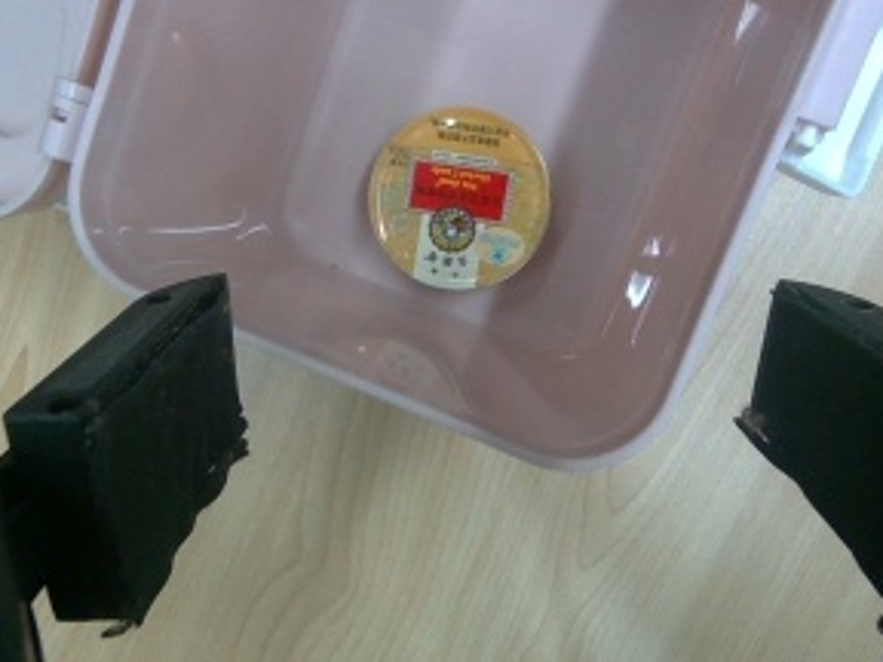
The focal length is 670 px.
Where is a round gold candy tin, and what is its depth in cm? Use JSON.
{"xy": [461, 173], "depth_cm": 25.8}
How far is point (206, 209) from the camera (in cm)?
21.8
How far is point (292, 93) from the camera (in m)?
0.260
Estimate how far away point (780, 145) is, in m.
0.137
